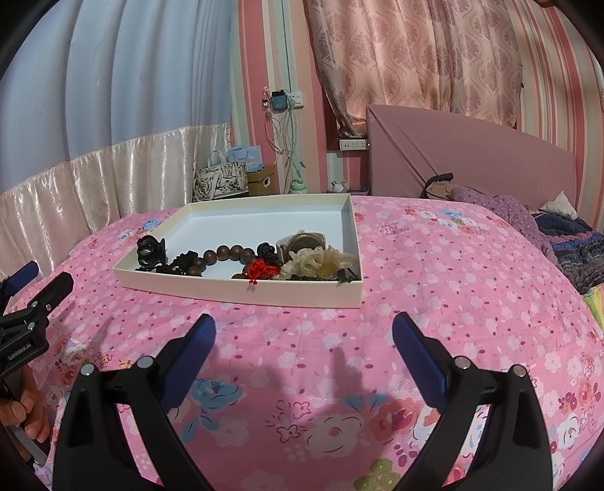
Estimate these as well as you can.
Estimate how far from the lens the spot at pixel (107,182) is. -> The depth is 482mm.
depth of the spot at pixel (432,382) -> I'd say 64mm.
How far apart are the spot at pixel (170,119) and the spot at pixel (124,227) in real space, point to point? -> About 463mm.
Is the distance from the camera to the spot at pixel (124,227) smaller than the distance from the camera to the spot at pixel (248,346)? True or false? -> False
Give an estimate of the distance between the spot at pixel (107,182) and the spot at pixel (348,347). -> I'd say 736mm.
how much deeper in the frame is the spot at pixel (170,119) than the spot at pixel (348,347) -> 484mm.
Please tell me the depth of the spot at pixel (332,104) as seen from the camera. -> That's 1054mm.
From the spot at pixel (332,104), how far is the spot at pixel (432,382)? -> They're about 1283mm apart.
